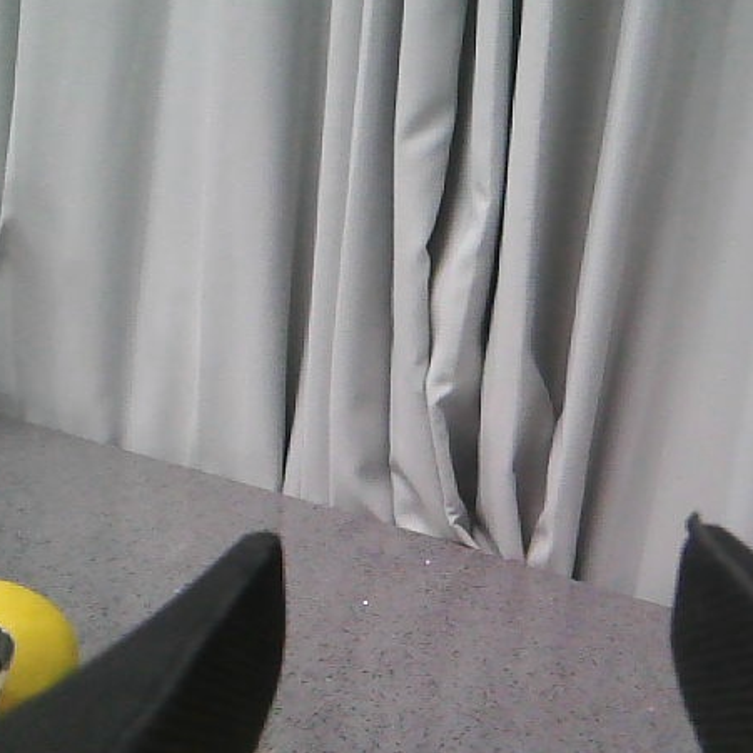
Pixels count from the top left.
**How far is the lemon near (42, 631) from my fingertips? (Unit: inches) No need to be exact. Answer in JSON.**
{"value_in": 14}

